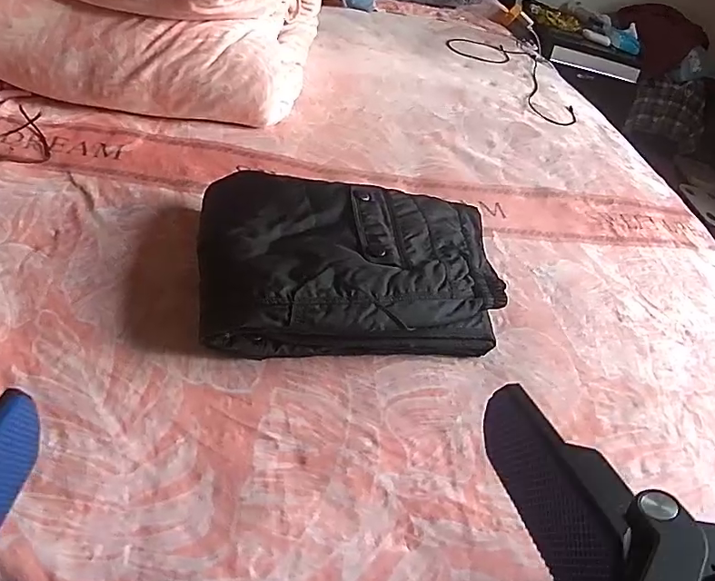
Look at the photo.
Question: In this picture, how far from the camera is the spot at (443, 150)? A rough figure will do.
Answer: 0.95 metres

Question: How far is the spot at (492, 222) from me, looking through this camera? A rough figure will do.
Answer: 0.81 metres

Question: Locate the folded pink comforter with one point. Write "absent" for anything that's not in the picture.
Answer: (143, 2)

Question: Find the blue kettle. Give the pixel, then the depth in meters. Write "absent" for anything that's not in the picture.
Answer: absent

